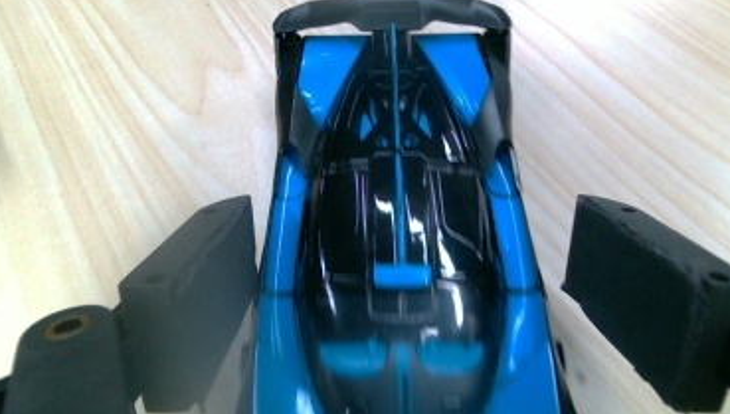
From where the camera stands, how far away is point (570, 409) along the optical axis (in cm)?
8.3

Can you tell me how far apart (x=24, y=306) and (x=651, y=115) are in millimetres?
202

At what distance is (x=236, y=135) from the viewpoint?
0.145 meters

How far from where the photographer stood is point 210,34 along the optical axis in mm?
169

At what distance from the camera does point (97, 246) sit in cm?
12.8

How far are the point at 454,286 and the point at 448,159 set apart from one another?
0.031 m

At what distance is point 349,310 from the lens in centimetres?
9.0

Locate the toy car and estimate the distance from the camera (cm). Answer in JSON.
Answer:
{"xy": [398, 254], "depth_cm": 9.1}

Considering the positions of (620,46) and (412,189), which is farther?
(620,46)

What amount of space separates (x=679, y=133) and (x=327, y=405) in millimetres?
141

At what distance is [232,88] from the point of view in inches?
6.13

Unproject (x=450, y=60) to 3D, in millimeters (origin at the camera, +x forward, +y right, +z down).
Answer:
(117, 24, -40)

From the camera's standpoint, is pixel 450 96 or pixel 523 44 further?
pixel 523 44

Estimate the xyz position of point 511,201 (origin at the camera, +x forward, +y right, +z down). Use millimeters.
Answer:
(103, 35, -1)

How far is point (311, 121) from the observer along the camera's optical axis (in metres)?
0.113

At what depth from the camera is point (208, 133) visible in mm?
146
